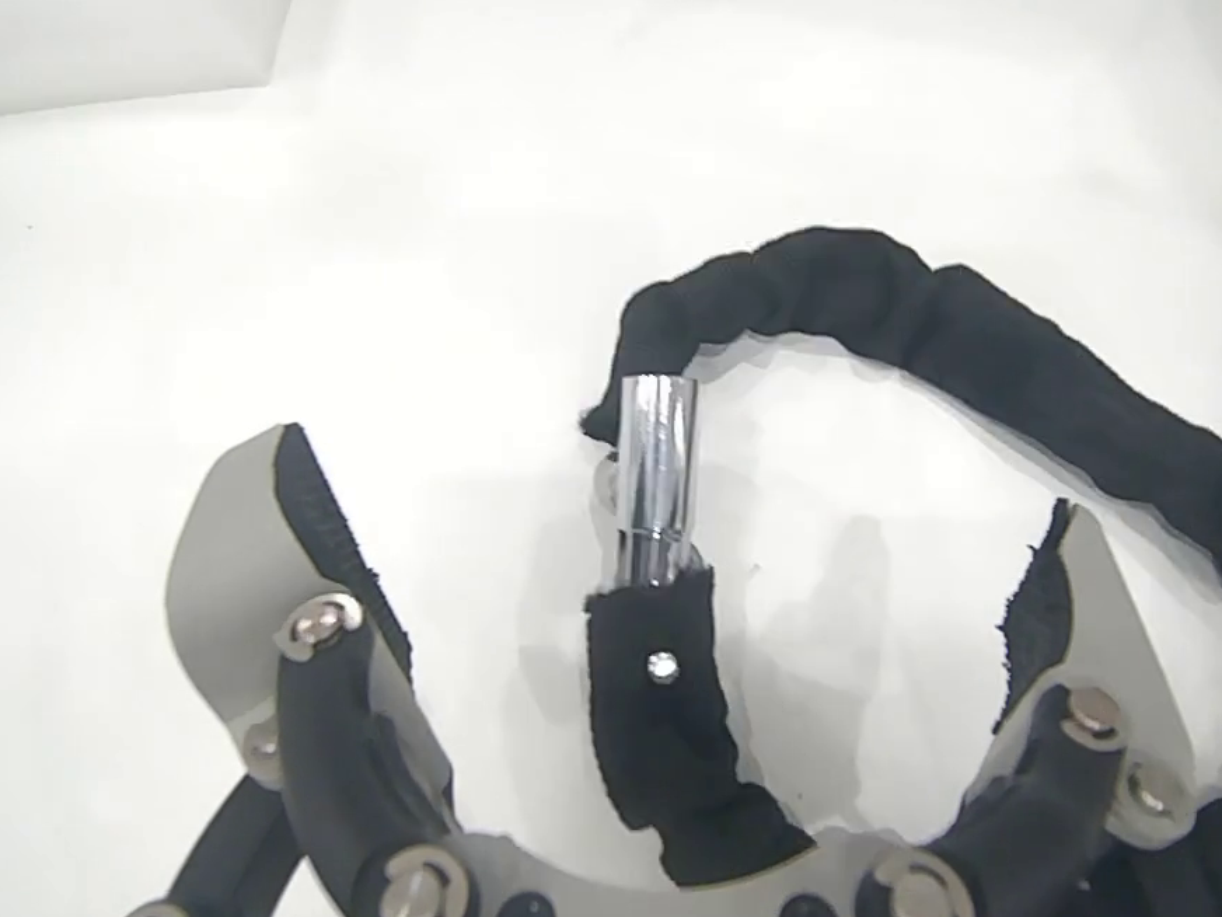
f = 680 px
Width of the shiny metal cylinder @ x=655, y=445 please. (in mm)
17 mm.
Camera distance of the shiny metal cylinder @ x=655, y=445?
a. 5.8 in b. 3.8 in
a. 5.8 in
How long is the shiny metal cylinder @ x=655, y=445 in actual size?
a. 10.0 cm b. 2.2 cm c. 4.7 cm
c. 4.7 cm
